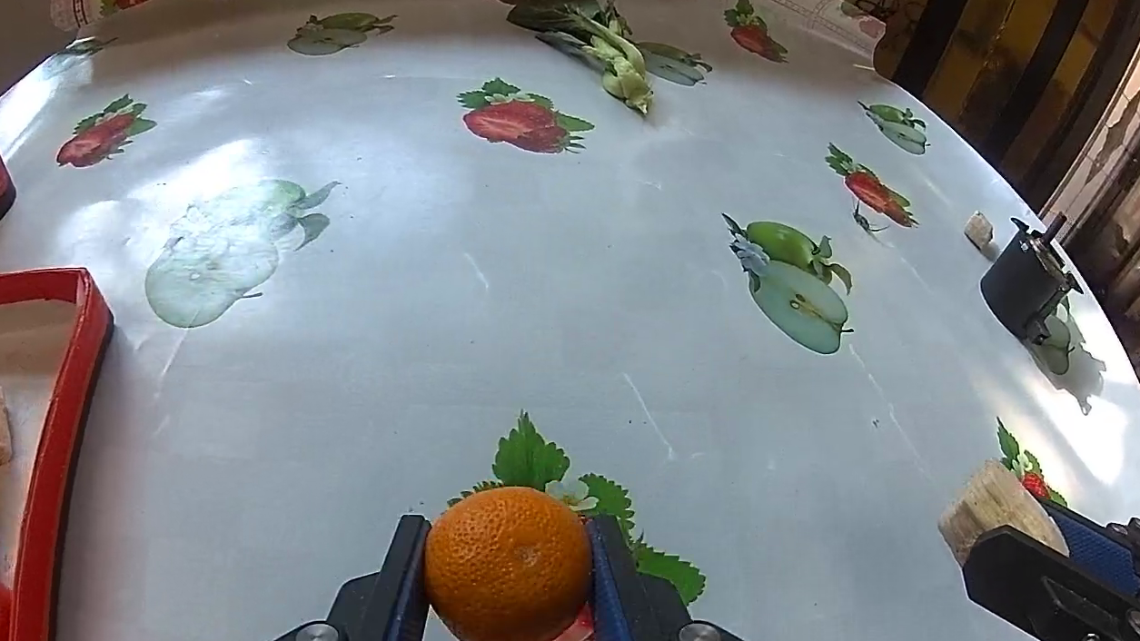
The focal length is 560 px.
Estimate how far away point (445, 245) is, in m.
0.227
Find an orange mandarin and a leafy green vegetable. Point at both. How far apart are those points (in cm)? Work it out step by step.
Orange mandarin: pixel (510, 568), depth ≈ 10.0 cm
Leafy green vegetable: pixel (608, 42), depth ≈ 34.4 cm
Difference in the image plane ≈ 29.2 cm
Depth difference = 34.4 − 10.0 = 24.4 cm
Straight-line distance = √(difference in the image plane² + depth difference²) = √(29.2² + 24.4²) = 38.1 cm
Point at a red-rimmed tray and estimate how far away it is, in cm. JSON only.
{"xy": [72, 428], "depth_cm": 14.4}
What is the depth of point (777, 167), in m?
0.313
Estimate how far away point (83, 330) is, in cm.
15.1
